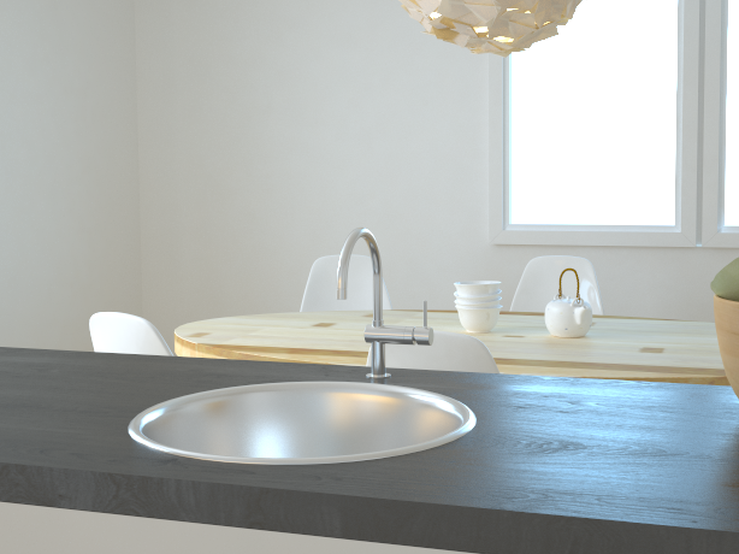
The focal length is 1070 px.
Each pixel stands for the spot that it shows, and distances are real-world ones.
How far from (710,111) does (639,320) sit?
4.56ft

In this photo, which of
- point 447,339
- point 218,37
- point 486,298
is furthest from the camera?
point 218,37

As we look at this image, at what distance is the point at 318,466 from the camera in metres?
1.06

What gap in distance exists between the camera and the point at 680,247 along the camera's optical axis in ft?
15.4

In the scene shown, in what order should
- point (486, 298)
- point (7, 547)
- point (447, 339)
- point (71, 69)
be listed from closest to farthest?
point (7, 547) → point (447, 339) → point (486, 298) → point (71, 69)

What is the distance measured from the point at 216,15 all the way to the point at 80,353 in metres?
3.89

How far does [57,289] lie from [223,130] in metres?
1.15

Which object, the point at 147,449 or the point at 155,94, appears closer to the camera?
the point at 147,449

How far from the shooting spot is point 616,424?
1.21 meters

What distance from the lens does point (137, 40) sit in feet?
18.1

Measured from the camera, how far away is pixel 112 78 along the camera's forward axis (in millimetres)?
5330

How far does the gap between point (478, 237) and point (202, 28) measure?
1.77 m

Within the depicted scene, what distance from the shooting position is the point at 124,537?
41.3 inches

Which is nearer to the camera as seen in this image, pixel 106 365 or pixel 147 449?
pixel 147 449

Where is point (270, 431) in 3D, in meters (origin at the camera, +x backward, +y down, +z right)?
(-1.44, 0.21, -0.13)

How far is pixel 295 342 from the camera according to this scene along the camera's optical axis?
3226 mm

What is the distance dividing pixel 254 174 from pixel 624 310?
1937 millimetres

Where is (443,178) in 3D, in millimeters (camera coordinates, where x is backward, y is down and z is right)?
(-5025, -465, 351)

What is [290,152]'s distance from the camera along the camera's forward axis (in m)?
5.28

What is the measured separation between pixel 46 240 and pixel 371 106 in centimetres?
163

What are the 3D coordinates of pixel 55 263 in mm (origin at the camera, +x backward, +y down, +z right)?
(-4950, -65, -1442)

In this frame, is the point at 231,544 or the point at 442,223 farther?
the point at 442,223

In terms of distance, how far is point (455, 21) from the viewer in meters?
2.99
